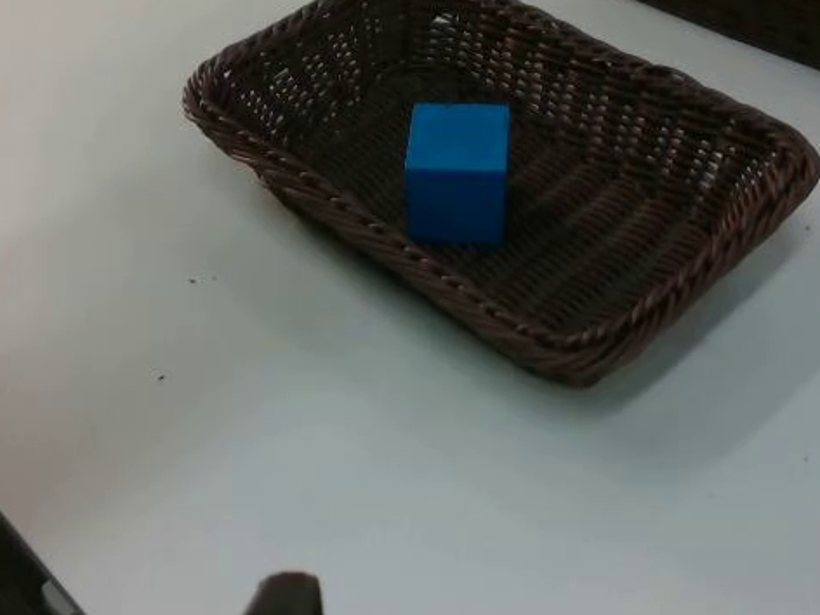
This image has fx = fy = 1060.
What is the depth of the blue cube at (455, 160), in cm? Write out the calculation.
True size ≈ 7.1 cm
Opposite edges: (452, 243), (458, 102)
Size in pixels = √((458 − 452)² + (243 − 102)²) = 141 px
Depth = focal length × true size ÷ size in pixels = 1060 × 7.1 ÷ 141 = 53.4 cm
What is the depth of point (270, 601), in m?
0.106
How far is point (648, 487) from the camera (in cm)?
45.9
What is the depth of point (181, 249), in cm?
57.5
